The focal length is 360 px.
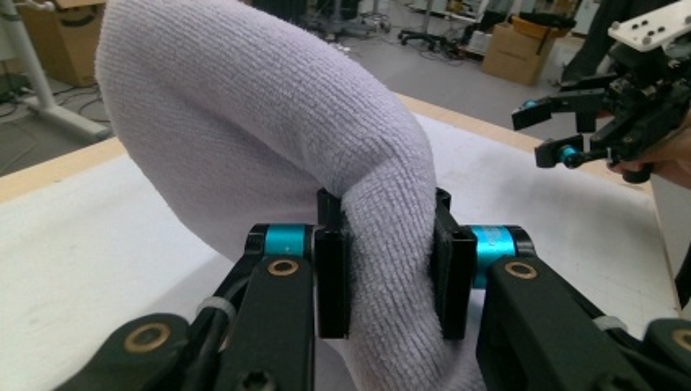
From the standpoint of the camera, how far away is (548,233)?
1.126 feet

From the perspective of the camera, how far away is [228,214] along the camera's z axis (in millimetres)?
131

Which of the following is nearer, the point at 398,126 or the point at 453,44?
the point at 398,126

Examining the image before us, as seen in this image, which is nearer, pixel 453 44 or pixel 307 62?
pixel 307 62

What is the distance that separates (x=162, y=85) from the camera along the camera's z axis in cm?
9.4

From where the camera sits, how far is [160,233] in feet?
0.940

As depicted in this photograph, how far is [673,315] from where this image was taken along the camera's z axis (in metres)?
0.277

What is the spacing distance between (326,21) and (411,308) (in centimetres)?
371.3

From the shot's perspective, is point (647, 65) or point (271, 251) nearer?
point (271, 251)

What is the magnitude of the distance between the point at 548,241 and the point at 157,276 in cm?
33.7

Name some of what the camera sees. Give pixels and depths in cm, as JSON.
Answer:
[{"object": "white towel", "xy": [269, 137], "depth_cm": 9.2}]

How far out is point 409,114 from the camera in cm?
9.3

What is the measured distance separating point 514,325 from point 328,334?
0.041 m

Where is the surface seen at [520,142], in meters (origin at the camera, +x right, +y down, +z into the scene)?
(0.260, -0.079, 0.525)

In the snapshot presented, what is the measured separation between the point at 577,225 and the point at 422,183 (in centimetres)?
35.0

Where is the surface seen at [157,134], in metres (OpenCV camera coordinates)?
(-0.055, -0.018, 0.104)

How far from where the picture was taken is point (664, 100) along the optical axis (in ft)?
0.980

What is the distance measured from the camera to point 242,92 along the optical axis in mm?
91
